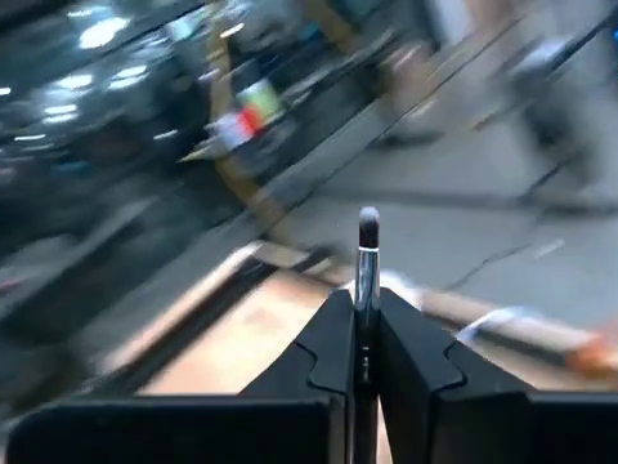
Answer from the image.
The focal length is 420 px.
Depth of the point at (129, 361) from the viewer, in metres? Answer: 0.70 m
distance from camera to the point at (350, 206), in metres? Answer: 2.79 m
Need the farther of the point at (393, 143) and the point at (483, 245) from the camera. Answer: the point at (393, 143)
Please identify which of the point at (213, 377) and the point at (272, 182) is nearest the camera. Answer: the point at (213, 377)
How far is the point at (310, 313) from me, looking through this camera, in metres? Answer: 0.58 m
